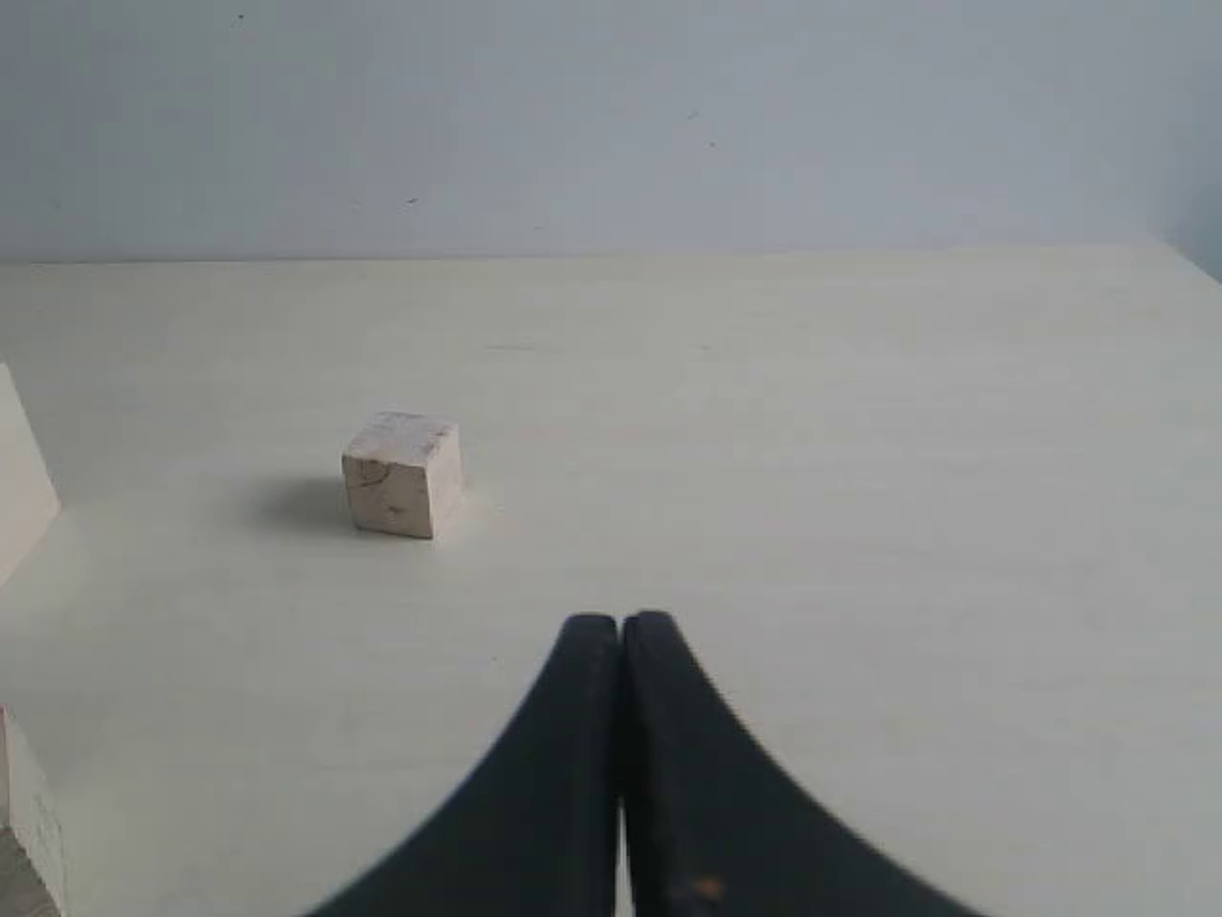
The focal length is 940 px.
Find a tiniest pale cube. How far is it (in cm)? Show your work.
Location: (403, 476)
Edge pixels: (402, 413), (402, 535)
Size in pixels = 535 - 413 = 122 px
True size ≈ 5.5 cm
Distance from the camera = focal length · true size / size in pixels = 940 · 5.5 / 122 = 42.4 cm
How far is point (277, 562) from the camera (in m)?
0.405
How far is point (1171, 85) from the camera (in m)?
0.617
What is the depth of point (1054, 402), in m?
0.508
